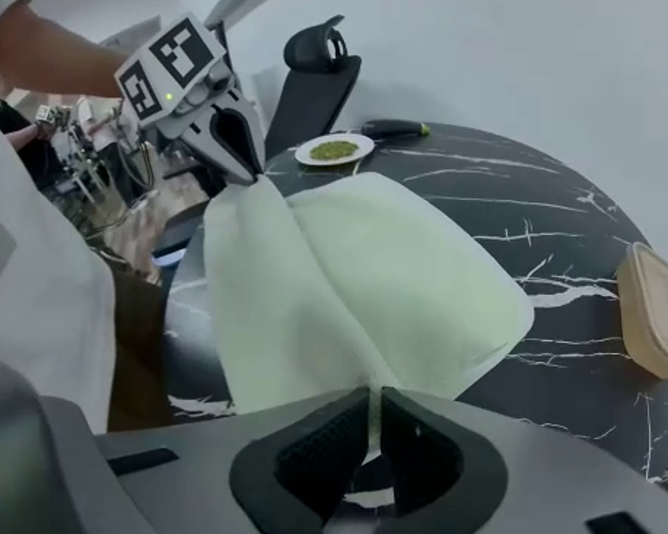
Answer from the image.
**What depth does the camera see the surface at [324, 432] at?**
Somewhere near 2.6 in.

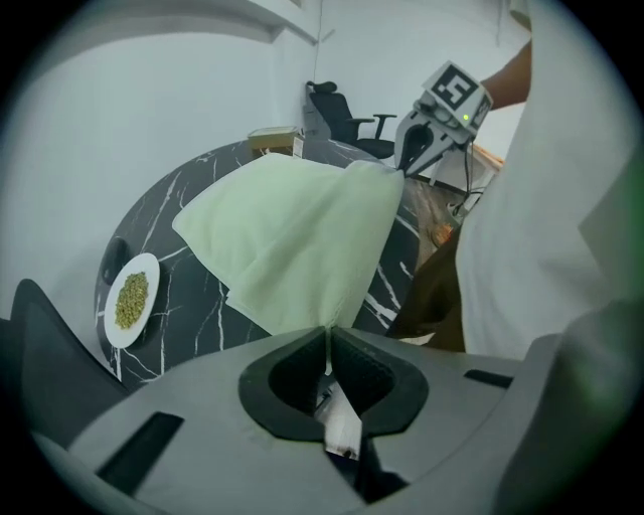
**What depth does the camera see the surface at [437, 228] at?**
Somewhere near 44.0 in.

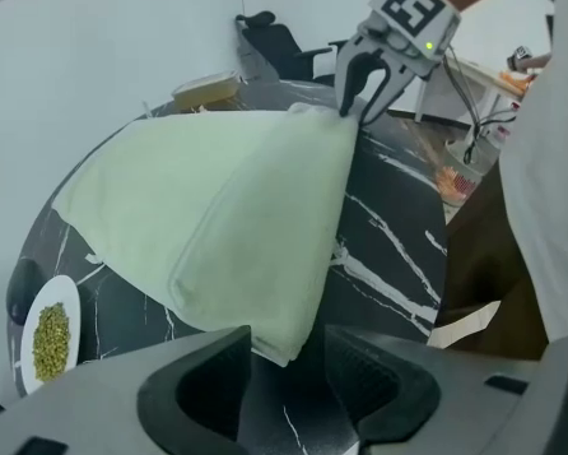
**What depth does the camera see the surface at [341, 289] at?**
Somewhere near 5.2 in.

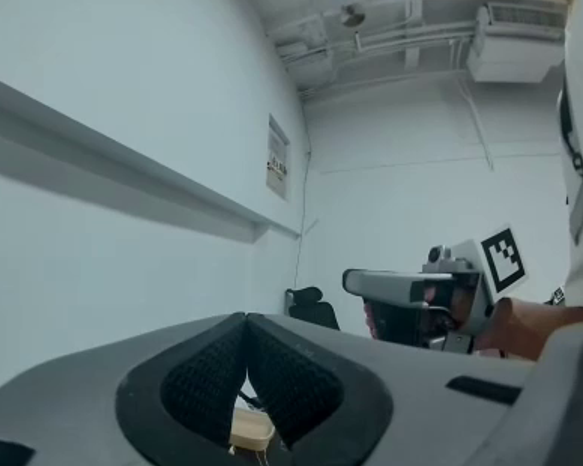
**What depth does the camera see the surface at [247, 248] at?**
Somewhere near 57.0 in.

